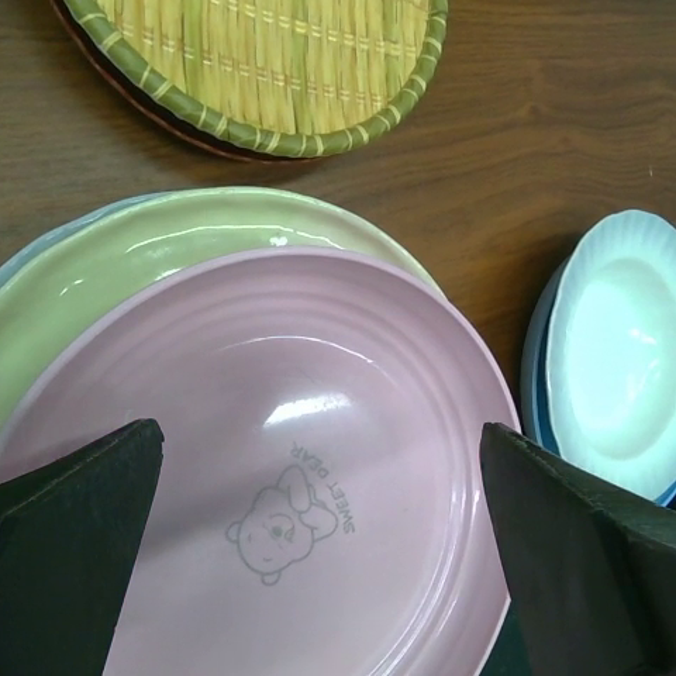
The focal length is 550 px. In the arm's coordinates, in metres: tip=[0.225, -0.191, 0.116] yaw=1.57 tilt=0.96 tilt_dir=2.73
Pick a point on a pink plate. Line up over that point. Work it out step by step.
Pink plate: pixel (320, 393)
Going straight down, the gripper lands at: (253, 414)
Gap right in the image ≈ 0.026 m
Gap up in the image ≈ 0.006 m
Image right, in the arm's axes = (cos(yaw), sin(yaw)) = (cos(1.57), sin(1.57)) = (0.001, 1.000)
Image up, in the arm's axes = (-sin(yaw), cos(yaw)) = (-1.000, 0.001)
Move = gap right × image right + gap up × image up = 0.026 × (0.001, 1.000) + 0.006 × (-1.000, 0.001) = (-0.006, 0.026) m
Target = tip + move = (0.225, -0.191) + (-0.006, 0.026) = (0.219, -0.165) m
Distance to move = √((-0.006)² + 0.026²) = 0.027 m
Lined up before the move (within 0.02 m)? 0.027 ≥ 0.02, so no
